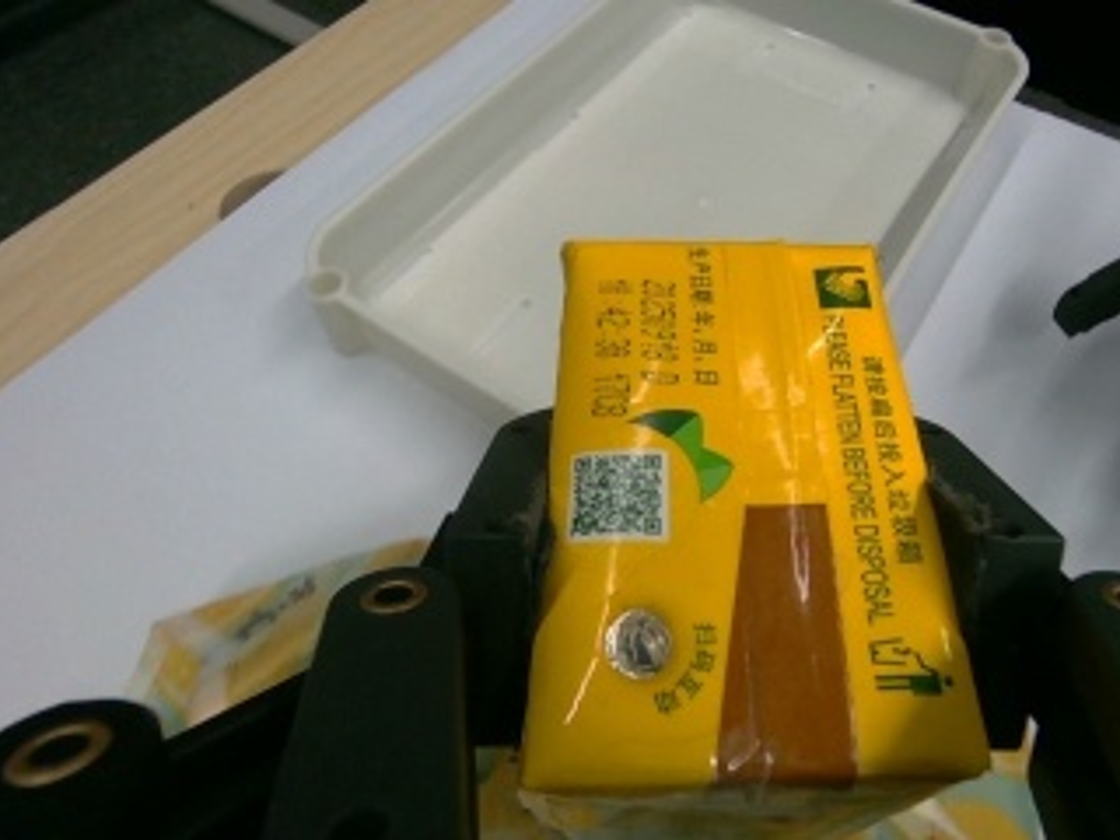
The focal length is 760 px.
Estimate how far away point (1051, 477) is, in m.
0.301
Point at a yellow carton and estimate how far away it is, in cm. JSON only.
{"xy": [750, 694], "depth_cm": 7.0}
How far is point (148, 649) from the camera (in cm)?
21.2
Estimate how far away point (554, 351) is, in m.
0.320
